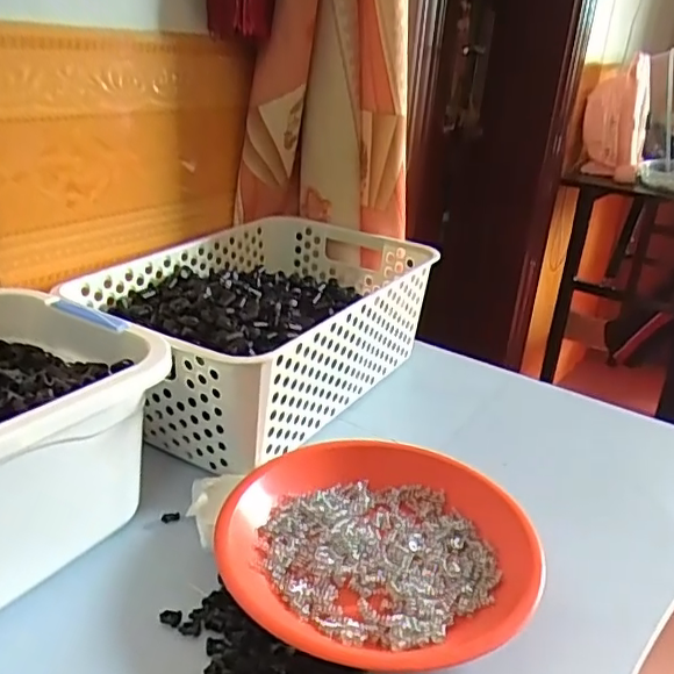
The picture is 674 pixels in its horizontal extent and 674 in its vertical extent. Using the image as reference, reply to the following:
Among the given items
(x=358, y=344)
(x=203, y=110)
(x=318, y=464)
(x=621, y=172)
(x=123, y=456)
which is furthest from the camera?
(x=621, y=172)

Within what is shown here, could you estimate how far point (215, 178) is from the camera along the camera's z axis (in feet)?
2.123

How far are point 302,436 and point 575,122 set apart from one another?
125.7 cm

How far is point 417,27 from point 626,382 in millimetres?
1225

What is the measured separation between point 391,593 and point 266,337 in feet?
0.705

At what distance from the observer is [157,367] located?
393 mm

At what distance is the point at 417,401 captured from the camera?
0.615m

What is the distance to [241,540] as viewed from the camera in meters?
0.412

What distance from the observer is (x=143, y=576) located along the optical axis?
0.402 metres

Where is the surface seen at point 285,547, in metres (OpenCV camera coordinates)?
(-0.033, 0.134, 0.421)

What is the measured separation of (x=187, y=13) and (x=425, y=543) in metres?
0.485

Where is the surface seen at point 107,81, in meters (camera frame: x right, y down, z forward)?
(-0.182, -0.202, 0.526)

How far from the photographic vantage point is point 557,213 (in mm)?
1523

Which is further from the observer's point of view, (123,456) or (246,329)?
(246,329)

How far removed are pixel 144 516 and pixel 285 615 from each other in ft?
0.437

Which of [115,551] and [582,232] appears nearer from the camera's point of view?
[115,551]

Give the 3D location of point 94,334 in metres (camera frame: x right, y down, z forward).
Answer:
(-0.164, -0.002, 0.449)

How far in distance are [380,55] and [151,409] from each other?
391 millimetres

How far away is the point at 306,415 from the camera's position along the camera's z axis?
51.9 centimetres

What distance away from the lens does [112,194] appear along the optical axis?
559 mm

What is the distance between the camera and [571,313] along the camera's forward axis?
1.766m

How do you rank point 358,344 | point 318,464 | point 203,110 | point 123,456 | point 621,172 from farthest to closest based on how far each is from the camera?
point 621,172, point 203,110, point 358,344, point 318,464, point 123,456

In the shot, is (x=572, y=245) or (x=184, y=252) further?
(x=572, y=245)
